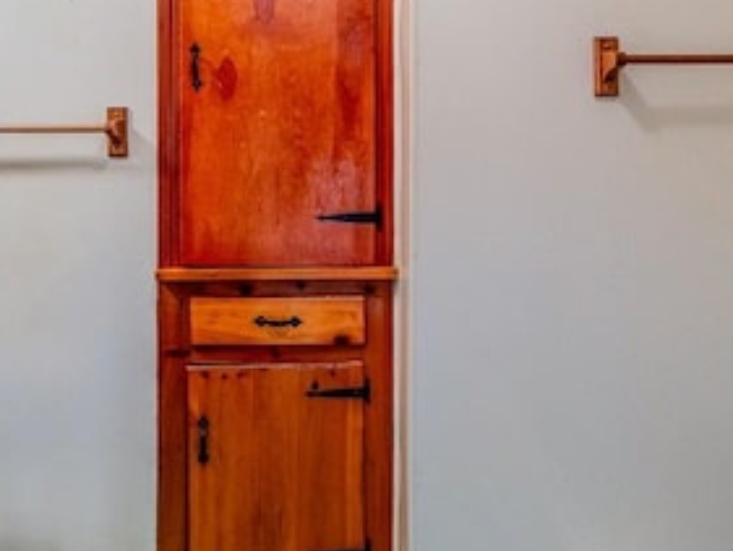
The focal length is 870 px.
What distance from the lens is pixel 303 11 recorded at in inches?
87.7

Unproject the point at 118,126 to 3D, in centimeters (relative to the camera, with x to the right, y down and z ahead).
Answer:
(-65, -39, 221)

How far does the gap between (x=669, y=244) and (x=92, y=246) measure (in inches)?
55.3

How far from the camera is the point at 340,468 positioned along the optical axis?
2340 mm

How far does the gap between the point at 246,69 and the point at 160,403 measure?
92cm

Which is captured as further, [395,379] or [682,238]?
[395,379]

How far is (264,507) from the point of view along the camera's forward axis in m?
2.33

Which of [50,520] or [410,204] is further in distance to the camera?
[50,520]

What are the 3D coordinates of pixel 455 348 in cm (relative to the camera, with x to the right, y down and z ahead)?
(18, 15, 190)

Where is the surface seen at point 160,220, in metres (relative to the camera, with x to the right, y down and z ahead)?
(-0.55, -0.15, 2.27)

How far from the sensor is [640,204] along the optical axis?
190 cm

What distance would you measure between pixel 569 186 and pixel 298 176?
2.37 feet

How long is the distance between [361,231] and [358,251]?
55mm

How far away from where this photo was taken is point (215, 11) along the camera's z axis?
2208 mm

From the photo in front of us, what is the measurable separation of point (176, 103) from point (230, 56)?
0.19 metres

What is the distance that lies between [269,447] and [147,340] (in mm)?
430

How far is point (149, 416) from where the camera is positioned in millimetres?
2334

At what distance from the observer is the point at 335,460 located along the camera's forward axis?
2.34 m

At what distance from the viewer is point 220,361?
2296 millimetres

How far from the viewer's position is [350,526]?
2351mm
